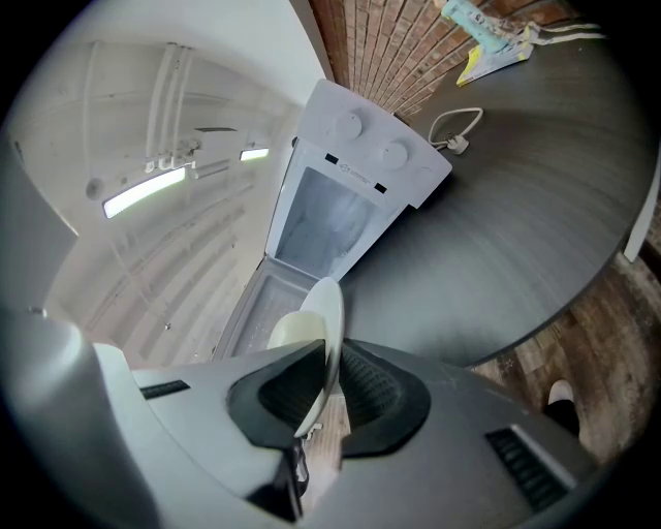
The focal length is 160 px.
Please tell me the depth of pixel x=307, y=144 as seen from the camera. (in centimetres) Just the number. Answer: 23.2
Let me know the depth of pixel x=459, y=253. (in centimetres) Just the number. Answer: 16.3
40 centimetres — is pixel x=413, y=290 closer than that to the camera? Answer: yes
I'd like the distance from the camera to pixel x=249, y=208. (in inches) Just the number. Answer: 179.0
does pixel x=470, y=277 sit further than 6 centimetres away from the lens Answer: yes
